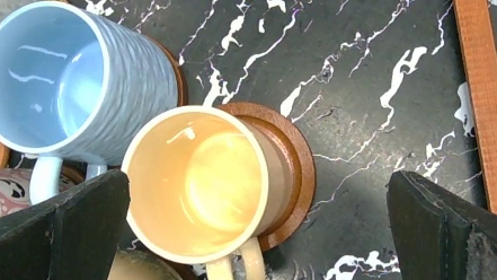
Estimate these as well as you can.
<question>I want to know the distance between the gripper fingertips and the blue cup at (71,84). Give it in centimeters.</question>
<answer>Around 24.9 cm</answer>
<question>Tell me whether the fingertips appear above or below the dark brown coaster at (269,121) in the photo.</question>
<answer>Below</answer>
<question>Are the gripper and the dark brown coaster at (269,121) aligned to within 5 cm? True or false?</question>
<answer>False</answer>
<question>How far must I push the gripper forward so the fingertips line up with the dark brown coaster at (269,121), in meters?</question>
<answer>Around 0.124 m</answer>
